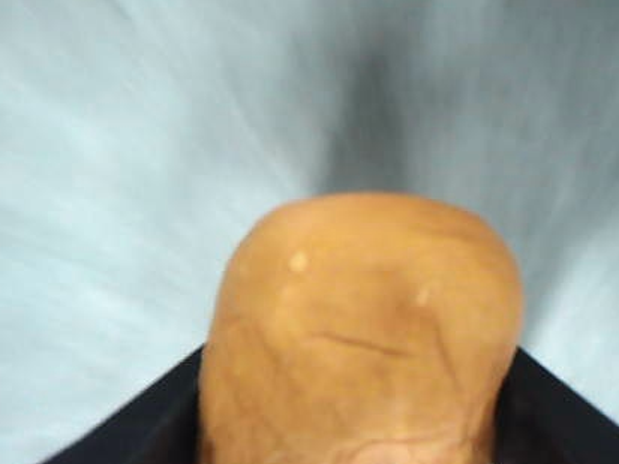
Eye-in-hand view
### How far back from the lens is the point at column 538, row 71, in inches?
5.3 inches.

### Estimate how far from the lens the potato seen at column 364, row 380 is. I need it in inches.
3.4 inches.

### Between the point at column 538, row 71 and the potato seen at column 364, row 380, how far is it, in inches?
3.2 inches.

